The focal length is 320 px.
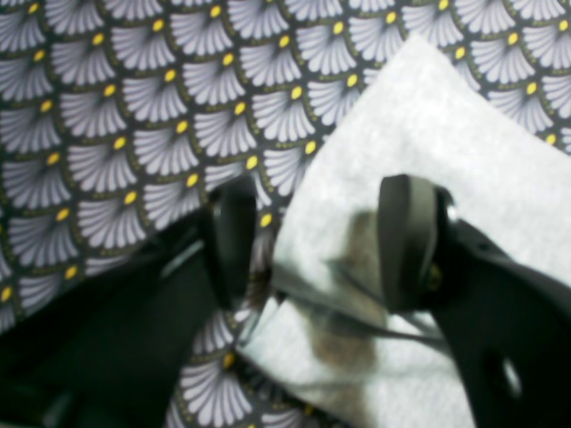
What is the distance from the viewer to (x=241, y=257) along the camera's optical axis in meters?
0.101

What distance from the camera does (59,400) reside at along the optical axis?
46 mm

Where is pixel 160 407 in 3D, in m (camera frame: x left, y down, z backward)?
(0.027, 0.043, -0.075)

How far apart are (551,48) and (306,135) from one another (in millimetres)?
133

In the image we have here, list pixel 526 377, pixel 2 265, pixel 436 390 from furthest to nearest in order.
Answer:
pixel 2 265
pixel 436 390
pixel 526 377

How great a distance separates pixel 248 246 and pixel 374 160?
7.2 centimetres

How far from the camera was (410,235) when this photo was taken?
0.084 metres

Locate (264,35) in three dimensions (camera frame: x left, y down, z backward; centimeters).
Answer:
(1.0, -8.7, -16.0)

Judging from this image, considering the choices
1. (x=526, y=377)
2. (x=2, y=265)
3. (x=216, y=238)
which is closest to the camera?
(x=526, y=377)

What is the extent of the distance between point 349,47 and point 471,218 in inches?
3.97

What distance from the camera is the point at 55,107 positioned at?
161mm

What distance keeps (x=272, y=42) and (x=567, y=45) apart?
149mm

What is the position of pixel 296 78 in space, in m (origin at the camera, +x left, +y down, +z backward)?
(-0.006, -0.065, -0.155)

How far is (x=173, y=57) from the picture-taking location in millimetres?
161

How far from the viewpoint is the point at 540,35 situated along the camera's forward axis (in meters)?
0.150

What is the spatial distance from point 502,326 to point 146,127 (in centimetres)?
15.6

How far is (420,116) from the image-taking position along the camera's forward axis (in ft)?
0.469

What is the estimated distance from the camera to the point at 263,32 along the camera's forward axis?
6.32 inches

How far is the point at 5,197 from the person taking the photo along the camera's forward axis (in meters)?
0.155

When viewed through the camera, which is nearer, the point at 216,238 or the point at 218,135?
the point at 216,238

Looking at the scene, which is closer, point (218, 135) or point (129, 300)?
point (129, 300)

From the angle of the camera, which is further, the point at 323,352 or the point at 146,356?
the point at 323,352
